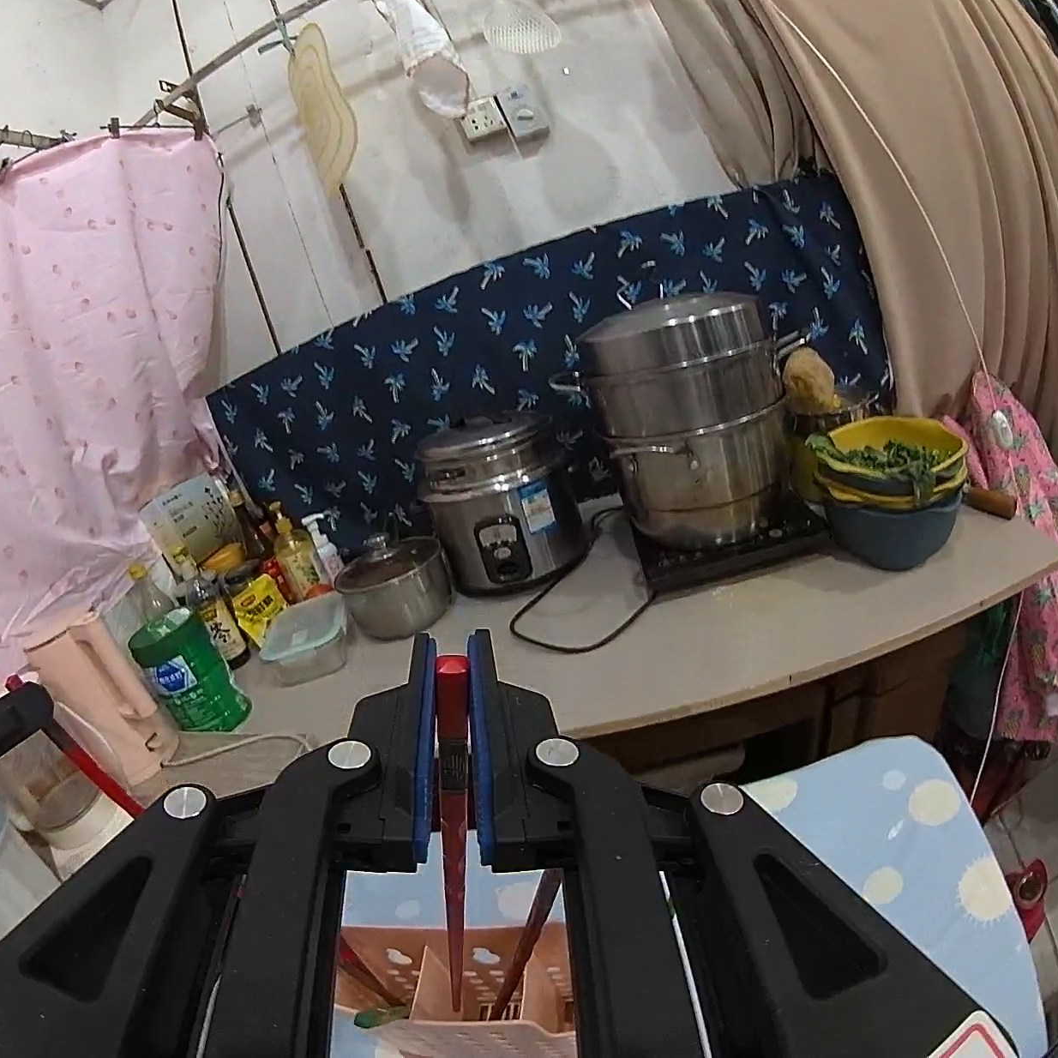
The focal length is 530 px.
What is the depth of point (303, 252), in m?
1.067
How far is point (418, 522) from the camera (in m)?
1.176
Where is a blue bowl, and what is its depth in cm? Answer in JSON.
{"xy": [890, 541], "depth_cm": 49.2}
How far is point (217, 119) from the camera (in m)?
0.953
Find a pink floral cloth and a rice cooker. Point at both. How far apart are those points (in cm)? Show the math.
Pink floral cloth: at (14, 347), depth: about 64.4 cm
Rice cooker: at (495, 490), depth: about 78.0 cm
Gap across the image: about 85.6 cm
Depth gap = 78.0 - 64.4 = 13.6 cm
Straight-line distance = sqrt(gap across the image^2 + depth gap^2) = sqrt(85.6^2 + 13.6^2) = 86.7 cm
